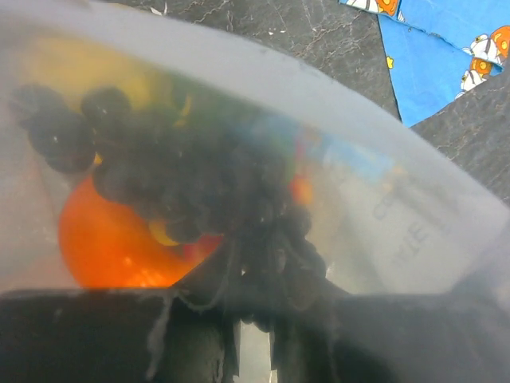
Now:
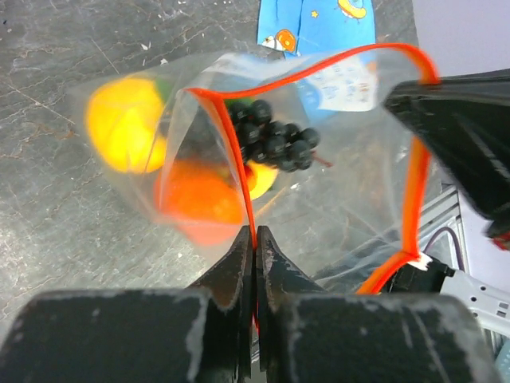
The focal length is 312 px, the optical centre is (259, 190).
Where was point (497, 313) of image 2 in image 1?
out of view
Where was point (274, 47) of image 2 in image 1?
[365, 7]
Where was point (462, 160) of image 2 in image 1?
moved
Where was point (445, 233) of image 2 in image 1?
out of view
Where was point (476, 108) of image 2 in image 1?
moved
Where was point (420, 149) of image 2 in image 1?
moved
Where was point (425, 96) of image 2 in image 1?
moved
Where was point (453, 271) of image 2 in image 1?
out of view
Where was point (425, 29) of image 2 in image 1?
out of view
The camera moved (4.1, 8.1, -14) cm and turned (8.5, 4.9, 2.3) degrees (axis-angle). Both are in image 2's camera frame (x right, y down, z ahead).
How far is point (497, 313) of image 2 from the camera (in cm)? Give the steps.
Match in image 1: out of view, so can't triangulate
Estimated depth ≈ 36.5 cm
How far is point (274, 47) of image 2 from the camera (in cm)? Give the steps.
Match in image 1: (365, 7)
Lens distortion: small
With the camera's turn undone = (365, 7) rotated by (-8.5, -4.9, -2.3) degrees = (324, 65)
Shift in x = 324 - 274 = 50 px
Pixels from centre = 324 - 259 = 65 px
Depth = (focal length · move right - pixels from centre · move ahead) / shift = (312 · 4.1 - 65 · (-14)) / 50 = (1279.2 - (-910)) / 50 = 2189.2 / 50 = 43.8 cm
